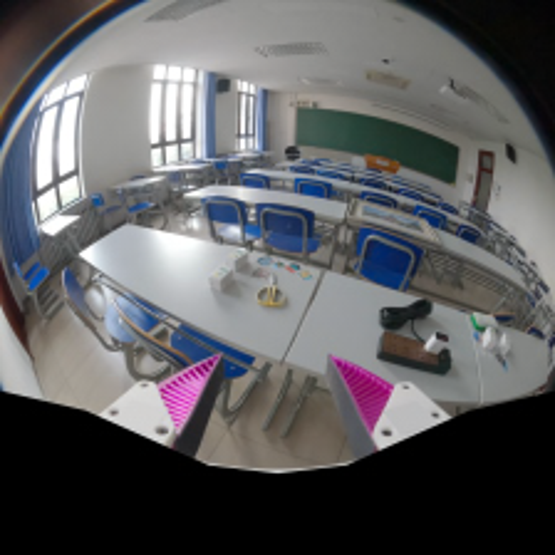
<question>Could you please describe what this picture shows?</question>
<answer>A gripper with two fingers faces pale tables holding a few small items, with rows of blue chairs, tall windows and a green board on the far wall.</answer>
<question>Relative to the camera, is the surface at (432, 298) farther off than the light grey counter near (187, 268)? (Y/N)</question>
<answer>Y</answer>
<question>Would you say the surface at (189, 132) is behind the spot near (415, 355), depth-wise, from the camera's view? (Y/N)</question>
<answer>Y</answer>
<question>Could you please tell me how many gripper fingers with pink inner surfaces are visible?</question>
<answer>There are two gripper fingers with pink inner surfaces.</answer>
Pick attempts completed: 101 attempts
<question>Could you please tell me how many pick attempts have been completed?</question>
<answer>101 attempts have been completed.</answer>
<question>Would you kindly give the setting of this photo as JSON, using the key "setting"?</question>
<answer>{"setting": "classroom"}</answer>
